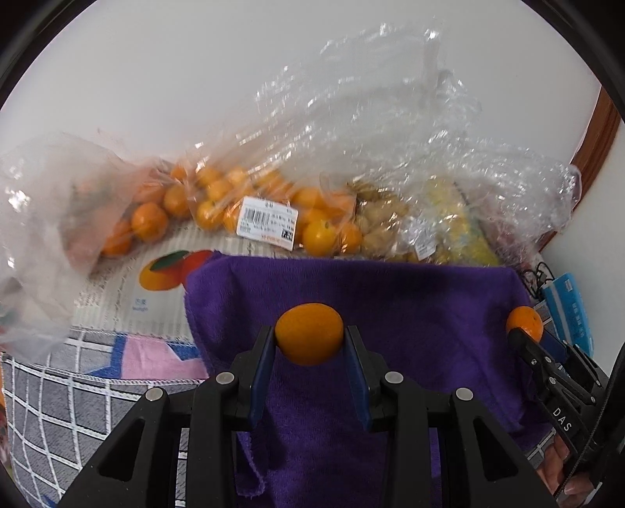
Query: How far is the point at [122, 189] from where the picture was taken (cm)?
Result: Approximately 14 cm.
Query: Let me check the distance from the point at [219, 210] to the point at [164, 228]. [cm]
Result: Somewhere around 6 cm.
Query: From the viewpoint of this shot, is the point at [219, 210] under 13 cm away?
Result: No.
